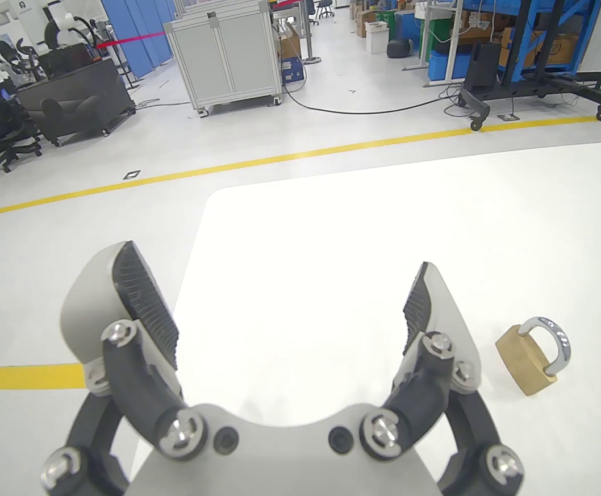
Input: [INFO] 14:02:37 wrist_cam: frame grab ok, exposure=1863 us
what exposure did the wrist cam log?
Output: 1863 us
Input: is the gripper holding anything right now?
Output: no, it's empty
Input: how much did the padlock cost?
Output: can't tell from the photo
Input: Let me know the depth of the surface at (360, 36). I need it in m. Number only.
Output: 4.91
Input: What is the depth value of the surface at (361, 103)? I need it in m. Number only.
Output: 2.50
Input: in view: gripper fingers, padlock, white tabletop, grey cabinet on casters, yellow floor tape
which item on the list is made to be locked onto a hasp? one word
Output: padlock
